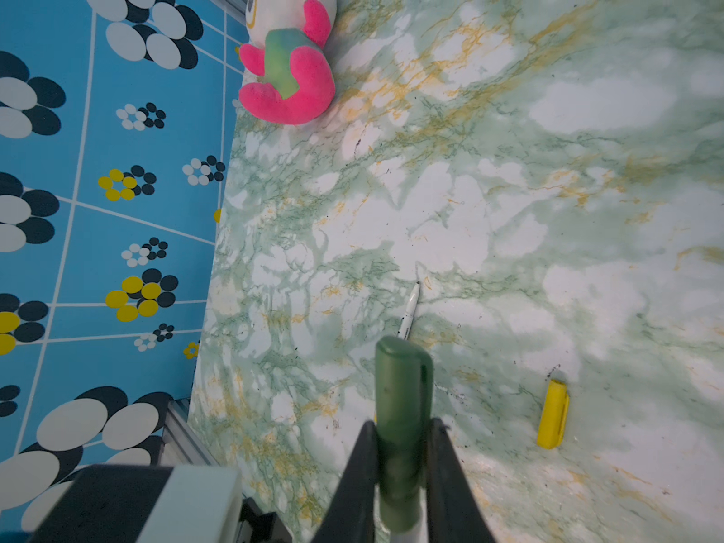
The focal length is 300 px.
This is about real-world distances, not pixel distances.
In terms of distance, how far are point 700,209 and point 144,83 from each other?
0.713 metres

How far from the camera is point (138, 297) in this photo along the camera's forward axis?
1.904 ft

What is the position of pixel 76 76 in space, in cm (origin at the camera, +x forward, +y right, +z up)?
(48.1, -40.3, 26.2)

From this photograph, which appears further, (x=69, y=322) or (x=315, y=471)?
(x=69, y=322)

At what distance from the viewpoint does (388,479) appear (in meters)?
0.069

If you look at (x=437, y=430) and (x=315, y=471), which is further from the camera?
(x=315, y=471)

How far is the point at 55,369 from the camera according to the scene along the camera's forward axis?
52.6cm

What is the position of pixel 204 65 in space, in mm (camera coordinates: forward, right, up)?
(586, -284, 356)

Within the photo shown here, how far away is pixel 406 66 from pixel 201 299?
0.562 m

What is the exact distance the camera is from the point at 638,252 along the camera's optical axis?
169 millimetres

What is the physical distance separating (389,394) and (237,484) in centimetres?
6.8

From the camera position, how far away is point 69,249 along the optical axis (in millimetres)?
509

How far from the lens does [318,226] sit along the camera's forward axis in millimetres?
382

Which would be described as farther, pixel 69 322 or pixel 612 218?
pixel 69 322

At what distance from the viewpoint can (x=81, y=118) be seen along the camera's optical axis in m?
0.492

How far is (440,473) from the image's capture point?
2.62 inches

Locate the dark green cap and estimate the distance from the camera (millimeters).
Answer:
[401,390], 75 millimeters

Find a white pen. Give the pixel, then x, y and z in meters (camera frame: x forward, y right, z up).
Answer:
(410, 312), at (0.272, 0.047, -0.035)

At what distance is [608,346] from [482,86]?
8.47 inches
